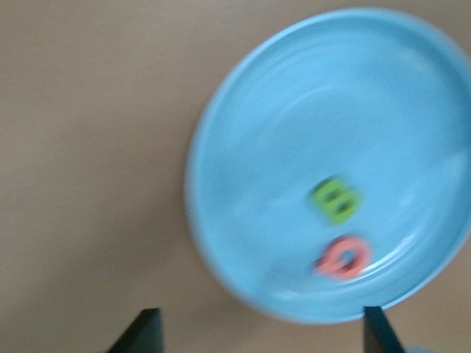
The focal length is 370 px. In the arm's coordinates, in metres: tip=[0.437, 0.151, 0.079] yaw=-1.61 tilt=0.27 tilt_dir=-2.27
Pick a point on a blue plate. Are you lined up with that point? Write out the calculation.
Blue plate: pixel (363, 99)
Going straight down, the gripper lands at: (243, 245)
Error right in the image: about 0.081 m
Error up in the image: about 0.089 m
Image right, in the arm's axes = (cos(yaw), sin(yaw)) = (cos(-1.61), sin(-1.61)) = (-0.039, -0.999)
Image up, in the arm's axes = (-sin(yaw), cos(yaw)) = (0.999, -0.039)
Move = error right * image right + error up * image up = 0.081 * (-0.039, -0.999) + 0.089 * (0.999, -0.039) = (0.086, -0.084) m
New position = tip + move = (0.437, 0.151) + (0.086, -0.084) = (0.523, 0.067) m
Distance to move = sqrt(0.086^2 + (-0.084)^2) = 0.120 m
Lined up (within 0.02 m)? 0.120 >= 0.02, so no
